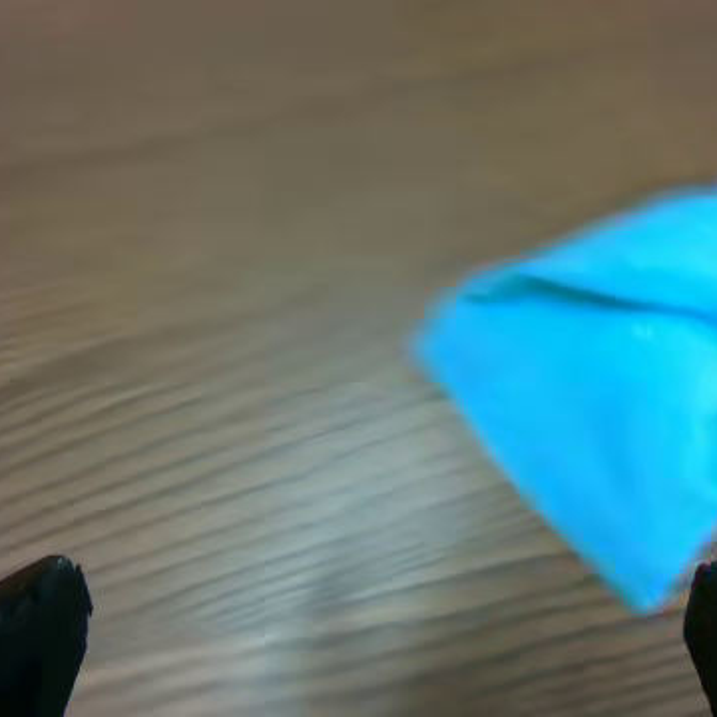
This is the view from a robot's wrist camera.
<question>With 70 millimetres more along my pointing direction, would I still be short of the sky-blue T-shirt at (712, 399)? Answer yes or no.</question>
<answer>Yes.</answer>
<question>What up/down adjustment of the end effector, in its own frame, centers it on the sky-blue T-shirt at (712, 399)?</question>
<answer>37 millimetres down.</answer>
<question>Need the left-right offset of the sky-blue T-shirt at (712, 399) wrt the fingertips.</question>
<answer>114 millimetres to the right.</answer>
